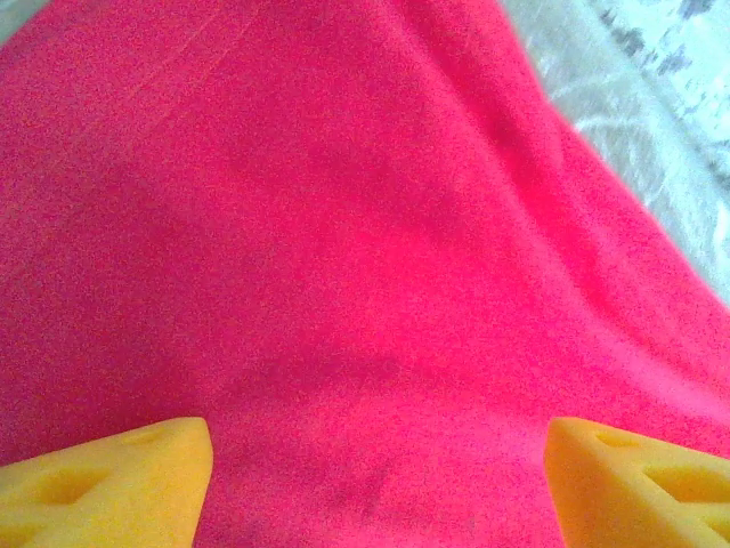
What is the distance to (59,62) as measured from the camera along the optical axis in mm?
85

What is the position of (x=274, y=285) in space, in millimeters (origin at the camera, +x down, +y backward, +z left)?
(3, -107, 23)

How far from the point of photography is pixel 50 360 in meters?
0.09

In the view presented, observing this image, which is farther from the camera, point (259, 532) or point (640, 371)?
point (640, 371)

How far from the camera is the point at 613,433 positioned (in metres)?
0.08

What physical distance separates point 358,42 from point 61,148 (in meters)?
0.07

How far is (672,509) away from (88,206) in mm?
109

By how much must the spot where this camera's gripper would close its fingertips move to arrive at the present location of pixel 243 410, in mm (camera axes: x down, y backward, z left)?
(-3, -11, 31)

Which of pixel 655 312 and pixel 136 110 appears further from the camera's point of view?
pixel 655 312

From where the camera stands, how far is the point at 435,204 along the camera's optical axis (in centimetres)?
13.0

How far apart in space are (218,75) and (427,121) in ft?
0.19

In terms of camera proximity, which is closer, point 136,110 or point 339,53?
point 136,110

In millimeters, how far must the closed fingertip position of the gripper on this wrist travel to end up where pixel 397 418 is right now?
34

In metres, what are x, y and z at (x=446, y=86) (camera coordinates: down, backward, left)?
(-0.055, -0.131, -0.022)

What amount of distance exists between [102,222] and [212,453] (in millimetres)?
55

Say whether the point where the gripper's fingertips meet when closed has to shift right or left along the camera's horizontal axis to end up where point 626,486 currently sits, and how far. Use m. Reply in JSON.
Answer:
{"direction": "right", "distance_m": 0.036}

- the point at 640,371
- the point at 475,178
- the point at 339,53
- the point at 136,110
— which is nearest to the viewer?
the point at 136,110

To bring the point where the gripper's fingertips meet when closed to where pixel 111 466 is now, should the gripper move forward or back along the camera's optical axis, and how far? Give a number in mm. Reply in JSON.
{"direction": "back", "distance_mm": 23}

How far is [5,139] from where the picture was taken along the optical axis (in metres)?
0.08

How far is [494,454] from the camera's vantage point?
144mm

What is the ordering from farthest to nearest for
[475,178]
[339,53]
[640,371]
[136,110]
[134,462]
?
[640,371] → [475,178] → [339,53] → [136,110] → [134,462]

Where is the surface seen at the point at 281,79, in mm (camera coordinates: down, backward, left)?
(-46, -106, 21)

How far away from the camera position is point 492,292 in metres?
0.14

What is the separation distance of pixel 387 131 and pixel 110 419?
3.72 inches

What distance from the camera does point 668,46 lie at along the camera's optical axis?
0.624ft

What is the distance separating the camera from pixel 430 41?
12.8 centimetres

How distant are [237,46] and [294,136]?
23mm
